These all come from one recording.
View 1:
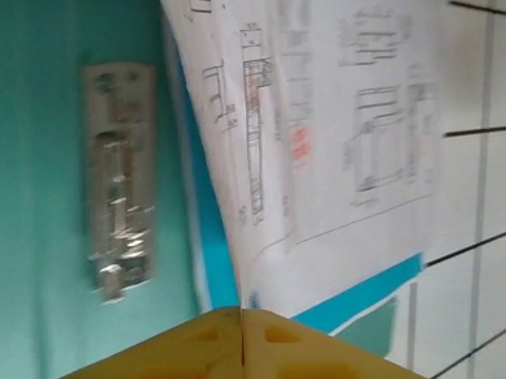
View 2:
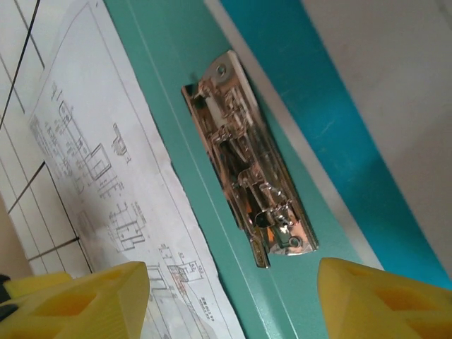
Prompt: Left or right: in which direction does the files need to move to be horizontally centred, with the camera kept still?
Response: right

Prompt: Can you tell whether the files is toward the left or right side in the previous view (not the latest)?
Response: right

